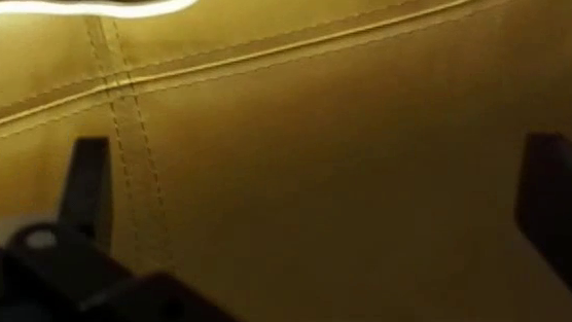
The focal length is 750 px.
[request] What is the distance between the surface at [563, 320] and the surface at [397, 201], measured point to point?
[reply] 0.069 meters
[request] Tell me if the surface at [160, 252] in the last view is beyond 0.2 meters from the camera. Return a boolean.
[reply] True
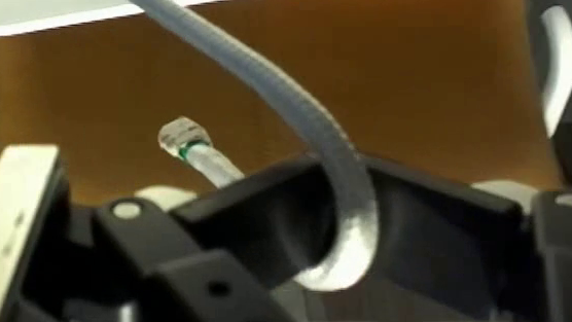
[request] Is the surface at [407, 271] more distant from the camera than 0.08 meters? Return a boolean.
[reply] True
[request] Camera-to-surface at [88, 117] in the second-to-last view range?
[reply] 0.333 meters
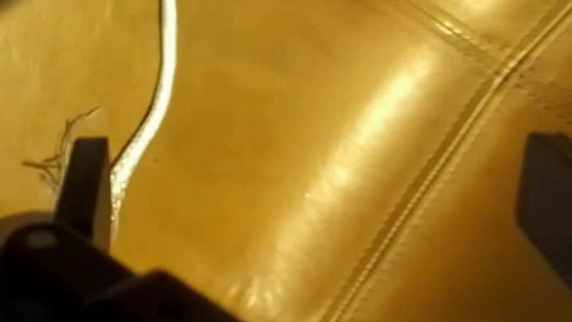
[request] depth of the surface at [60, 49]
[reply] 0.328 meters
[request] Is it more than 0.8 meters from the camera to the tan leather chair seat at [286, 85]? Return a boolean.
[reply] False
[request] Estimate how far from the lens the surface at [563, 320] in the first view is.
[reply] 0.263 meters
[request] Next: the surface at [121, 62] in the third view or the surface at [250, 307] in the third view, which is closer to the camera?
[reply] The surface at [121, 62] in the third view
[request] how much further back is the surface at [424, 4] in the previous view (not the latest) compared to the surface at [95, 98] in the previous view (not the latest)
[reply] 0.077 meters
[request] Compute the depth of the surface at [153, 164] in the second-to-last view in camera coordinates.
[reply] 0.455 meters
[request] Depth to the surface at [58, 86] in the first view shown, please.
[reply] 0.331 meters
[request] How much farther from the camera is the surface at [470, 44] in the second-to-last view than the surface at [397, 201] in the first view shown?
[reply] 0.230 meters
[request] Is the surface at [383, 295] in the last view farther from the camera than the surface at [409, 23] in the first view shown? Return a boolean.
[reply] True
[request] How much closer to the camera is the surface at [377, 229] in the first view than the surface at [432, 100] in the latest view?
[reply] 0.128 meters
